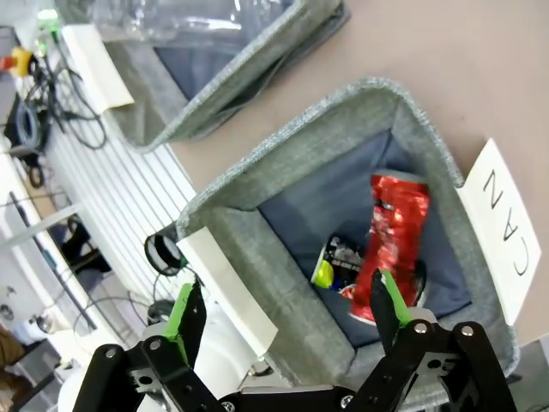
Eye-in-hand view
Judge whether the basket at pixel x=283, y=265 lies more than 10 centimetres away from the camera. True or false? True
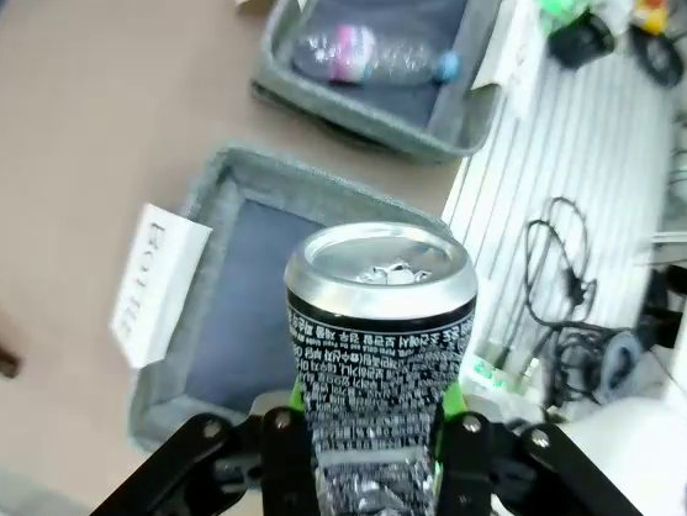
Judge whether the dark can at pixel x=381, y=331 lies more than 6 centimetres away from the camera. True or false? True
